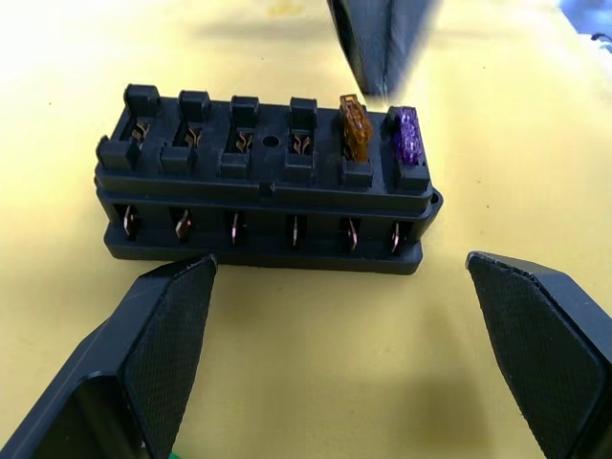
The camera is separated from the spot at pixel (47, 296) by 10 cm.
Looking through the camera, the fuse box at pixel (263, 186) is about 10 cm away.
From where the picture was taken, the spot at pixel (142, 277) is about 8 cm away.
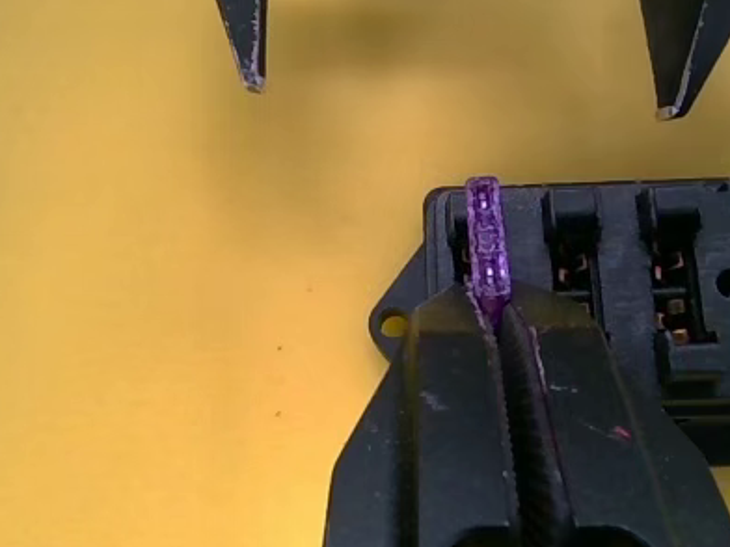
The camera is separated from the purple fuse at pixel (483, 237) by 11 cm.
Looking through the camera, the spot at pixel (84, 417) is about 13 cm away.
From where the picture was taken, the spot at pixel (565, 454) is about 6 cm away.
